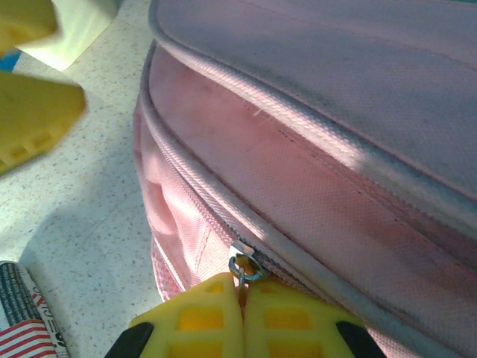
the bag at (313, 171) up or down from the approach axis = up
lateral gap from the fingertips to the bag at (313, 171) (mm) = right 20
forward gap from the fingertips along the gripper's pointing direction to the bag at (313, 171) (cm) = 1.1
